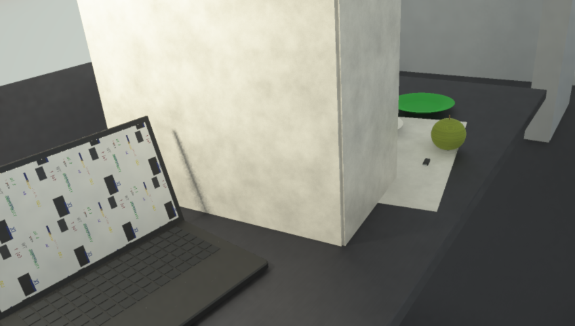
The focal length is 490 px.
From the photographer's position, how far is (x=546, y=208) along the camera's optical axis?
6.721 feet

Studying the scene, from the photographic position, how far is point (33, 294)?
0.673 m

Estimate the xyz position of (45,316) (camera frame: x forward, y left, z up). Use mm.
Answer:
(644, 320, -202)

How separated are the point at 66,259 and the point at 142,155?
193 millimetres

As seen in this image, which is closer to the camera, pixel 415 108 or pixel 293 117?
pixel 293 117

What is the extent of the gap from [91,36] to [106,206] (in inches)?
12.22

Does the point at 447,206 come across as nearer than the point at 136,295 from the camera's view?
No

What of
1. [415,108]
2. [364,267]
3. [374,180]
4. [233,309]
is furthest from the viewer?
[415,108]

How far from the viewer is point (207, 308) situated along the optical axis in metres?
0.641

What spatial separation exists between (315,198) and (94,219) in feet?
1.100

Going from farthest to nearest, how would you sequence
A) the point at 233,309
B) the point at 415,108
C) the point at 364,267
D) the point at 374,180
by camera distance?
1. the point at 415,108
2. the point at 374,180
3. the point at 364,267
4. the point at 233,309

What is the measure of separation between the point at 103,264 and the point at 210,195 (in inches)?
8.30

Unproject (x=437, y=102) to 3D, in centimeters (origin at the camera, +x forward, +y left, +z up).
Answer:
(133.2, -41.0, 16.6)

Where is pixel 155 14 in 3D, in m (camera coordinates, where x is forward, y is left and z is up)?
(0.759, 0.205, 0.230)

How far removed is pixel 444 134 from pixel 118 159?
0.649 m

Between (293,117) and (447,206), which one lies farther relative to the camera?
(447,206)

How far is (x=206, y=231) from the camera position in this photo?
0.805 metres

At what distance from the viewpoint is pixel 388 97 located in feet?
2.750

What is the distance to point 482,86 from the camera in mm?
1453

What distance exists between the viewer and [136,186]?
0.785 metres

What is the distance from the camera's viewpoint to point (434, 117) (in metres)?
1.244

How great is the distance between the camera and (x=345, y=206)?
0.736 m

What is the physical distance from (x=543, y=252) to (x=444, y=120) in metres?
1.038
